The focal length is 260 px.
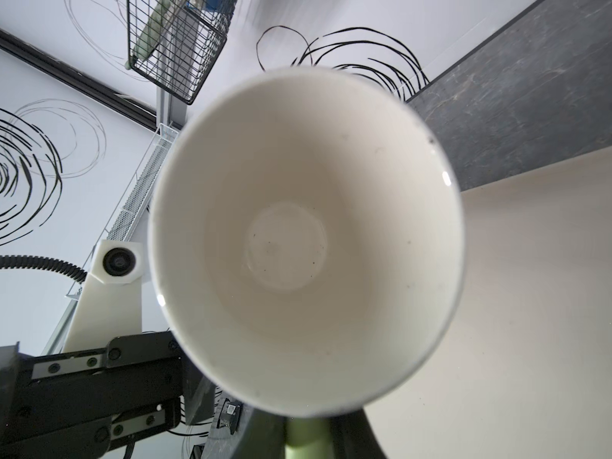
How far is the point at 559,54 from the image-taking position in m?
0.253

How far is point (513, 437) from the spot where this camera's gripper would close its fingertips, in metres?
0.182

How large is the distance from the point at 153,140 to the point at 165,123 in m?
0.066

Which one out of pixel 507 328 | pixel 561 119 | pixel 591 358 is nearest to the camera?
pixel 591 358

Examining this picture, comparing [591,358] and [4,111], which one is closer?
[591,358]

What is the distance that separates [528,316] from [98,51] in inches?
36.04

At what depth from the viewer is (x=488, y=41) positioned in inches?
14.00

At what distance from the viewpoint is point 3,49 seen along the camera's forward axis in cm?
63.2

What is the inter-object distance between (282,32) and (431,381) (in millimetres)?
546

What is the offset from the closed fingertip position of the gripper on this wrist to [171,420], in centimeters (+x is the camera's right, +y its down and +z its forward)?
(-10.6, 8.9, 10.6)

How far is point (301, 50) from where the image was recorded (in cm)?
48.7

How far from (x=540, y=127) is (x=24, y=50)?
1069 millimetres

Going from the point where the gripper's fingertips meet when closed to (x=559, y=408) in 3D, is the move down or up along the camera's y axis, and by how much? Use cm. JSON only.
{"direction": "down", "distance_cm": 5.5}

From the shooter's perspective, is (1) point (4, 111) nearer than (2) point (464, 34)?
No

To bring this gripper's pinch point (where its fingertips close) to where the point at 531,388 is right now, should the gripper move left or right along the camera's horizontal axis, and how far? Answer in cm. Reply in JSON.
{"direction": "right", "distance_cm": 15.5}

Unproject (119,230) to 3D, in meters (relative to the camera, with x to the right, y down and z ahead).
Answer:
(-0.479, 0.002, 0.659)

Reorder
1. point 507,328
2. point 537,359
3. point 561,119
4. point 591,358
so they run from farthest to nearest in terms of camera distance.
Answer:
point 561,119, point 507,328, point 537,359, point 591,358

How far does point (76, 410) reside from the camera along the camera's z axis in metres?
0.167

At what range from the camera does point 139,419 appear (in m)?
0.188

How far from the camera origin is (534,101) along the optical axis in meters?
0.255

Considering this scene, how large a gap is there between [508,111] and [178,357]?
1.309 feet

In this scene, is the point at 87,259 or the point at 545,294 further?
the point at 87,259

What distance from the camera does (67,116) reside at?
2.211ft

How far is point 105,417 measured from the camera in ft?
0.570

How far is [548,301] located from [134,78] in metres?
0.886

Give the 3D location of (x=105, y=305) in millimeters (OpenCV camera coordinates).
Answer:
(-156, 55, 200)

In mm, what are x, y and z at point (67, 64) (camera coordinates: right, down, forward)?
(-636, -411, 679)
